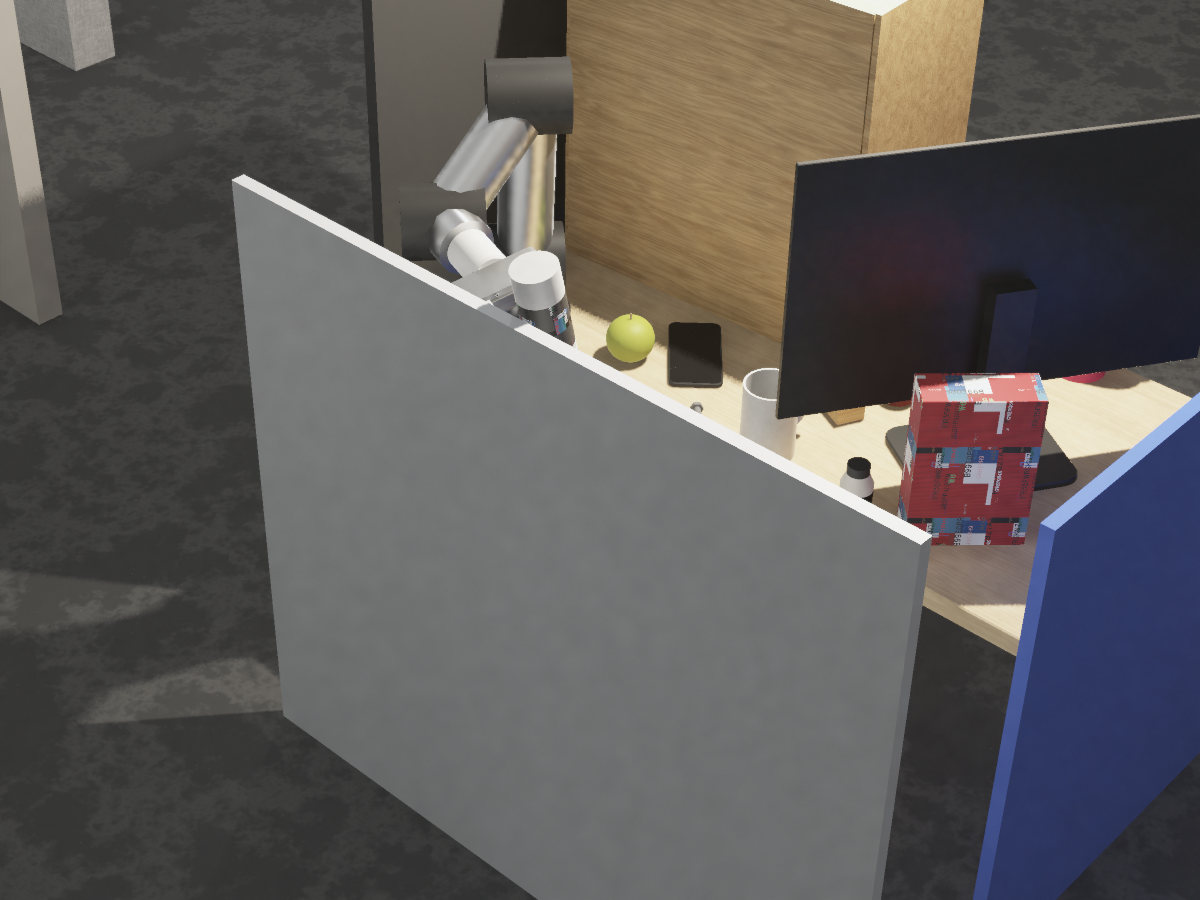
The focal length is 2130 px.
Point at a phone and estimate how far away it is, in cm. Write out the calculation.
Pixel: (695, 355)
Edge pixels: (668, 354), (721, 354)
Apparent size = 721 − 668 = 53 px
True size ≈ 7.5 cm
Distance from the camera = focal length × true size ÷ apparent size = 2130 × 7.5 ÷ 53 = 301.4 cm
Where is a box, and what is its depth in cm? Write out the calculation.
Pixel: (972, 456)
Edge pixels: (905, 448), (1037, 465)
Apparent size = √((1037 − 905)² + (465 − 448)²) = 133 px
True size ≈ 16.2 cm
Distance from the camera = focal length × true size ÷ apparent size = 2130 × 16.2 ÷ 133 = 259.4 cm
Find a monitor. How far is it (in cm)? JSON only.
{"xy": [991, 266], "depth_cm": 263.3}
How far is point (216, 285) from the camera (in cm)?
426.4
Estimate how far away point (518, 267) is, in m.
2.466
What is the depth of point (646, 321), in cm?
297.3
